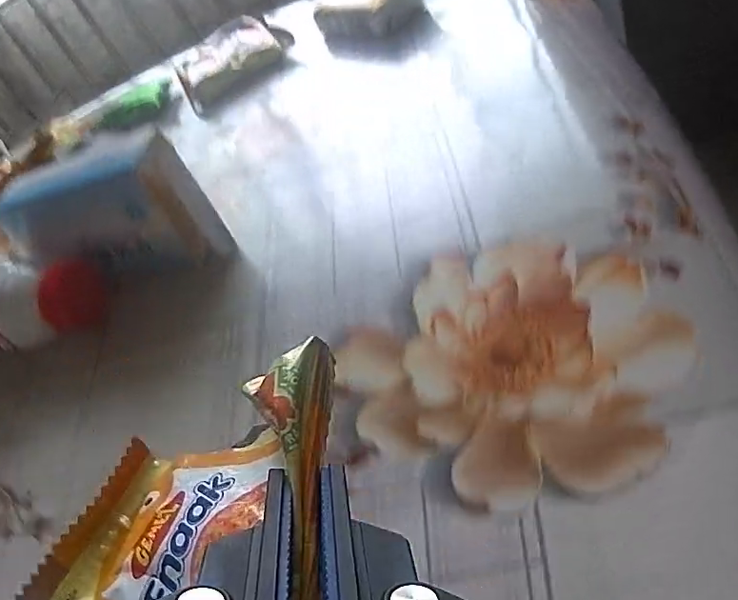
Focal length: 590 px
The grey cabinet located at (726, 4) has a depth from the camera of 66 cm.
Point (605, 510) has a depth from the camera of 18 cm.
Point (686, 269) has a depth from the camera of 23 cm.
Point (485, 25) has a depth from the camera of 40 cm.
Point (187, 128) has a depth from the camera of 47 cm.
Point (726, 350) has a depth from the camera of 20 cm.
